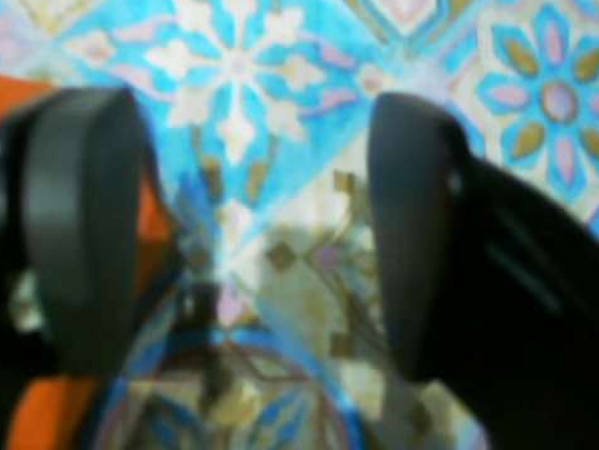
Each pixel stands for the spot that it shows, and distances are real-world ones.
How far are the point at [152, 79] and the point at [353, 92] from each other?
71 mm
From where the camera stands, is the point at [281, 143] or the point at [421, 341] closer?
The point at [421, 341]
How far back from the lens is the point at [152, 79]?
221 mm
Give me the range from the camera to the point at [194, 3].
230 mm
